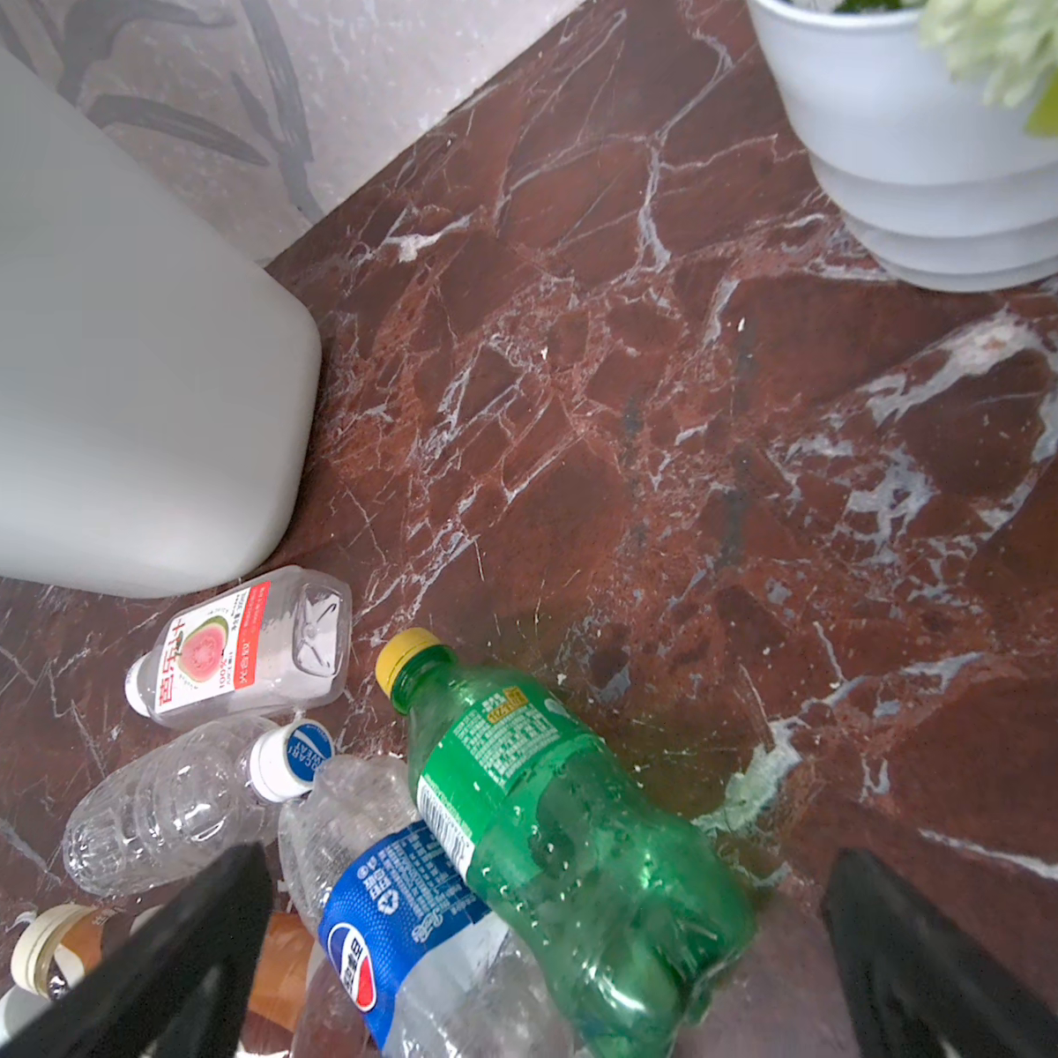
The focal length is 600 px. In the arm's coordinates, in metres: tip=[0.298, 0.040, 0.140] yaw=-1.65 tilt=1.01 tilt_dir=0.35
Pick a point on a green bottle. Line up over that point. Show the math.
Green bottle: at (605, 879)
Where the gripper would land: (753, 839)
Gap right in the picture ≈ -0.028 m
Gap up in the picture ≈ -0.008 m
Picture right, in the arm's axes = (cos(yaw), sin(yaw)) = (cos(-1.65), sin(-1.65)) = (-0.079, -0.997)
Picture up, in the arm's axes = (-sin(yaw), cos(yaw)) = (0.997, -0.079)
Move = gap right × picture right + gap up × picture up = -0.028 × (-0.079, -0.997) + (-0.008) × (0.997, -0.079) = (-0.006, 0.029) m
Goal = tip + move = (0.298, 0.040) + (-0.006, 0.029) = (0.292, 0.069) m
Length of the move = √((-0.006)² + 0.029²) = 0.030 m
Lined up already (within 0.02 m)? 0.030 ≥ 0.02, so no
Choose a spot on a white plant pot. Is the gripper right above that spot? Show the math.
White plant pot: at (976, 207)
Where the gripper would land: (753, 839)
Gap right in the picture ≈ 0.097 m
Gap up in the picture ≈ 0.147 m
Picture right, in the arm's axes = (cos(yaw), sin(yaw)) = (cos(-1.65), sin(-1.65)) = (-0.079, -0.997)
Picture up, in the arm's axes = (-sin(yaw), cos(yaw)) = (0.997, -0.079)
Move = gap right × picture right + gap up × picture up = 0.097 × (-0.079, -0.997) + 0.147 × (0.997, -0.079) = (0.139, -0.108) m
Goal = tip + move = (0.298, 0.040) + (0.139, -0.108) = (0.437, -0.068) m
Length of the move = √(0.139² + (-0.108)²) = 0.176 m
Lined up (within 0.02 m)? 0.176 ≥ 0.02, so no
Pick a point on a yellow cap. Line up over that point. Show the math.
Yellow cap: at (412, 641)
Where the gripper would land: (753, 839)
Gap right in the picture ≈ -0.118 m
Gap up in the picture ≈ 0.070 m
Picture right, in the arm's axes = (cos(yaw), sin(yaw)) = (cos(-1.65), sin(-1.65)) = (-0.079, -0.997)
Picture up, in the arm's axes = (-sin(yaw), cos(yaw)) = (0.997, -0.079)
Move = gap right × picture right + gap up × picture up = -0.118 × (-0.079, -0.997) + 0.070 × (0.997, -0.079) = (0.079, 0.112) m
Goal = tip + move = (0.298, 0.040) + (0.079, 0.112) = (0.377, 0.152) m
Length of the move = √(0.079² + 0.112²) = 0.137 m
Lined up already (within 0.02 m)? 0.137 ≥ 0.02, so no
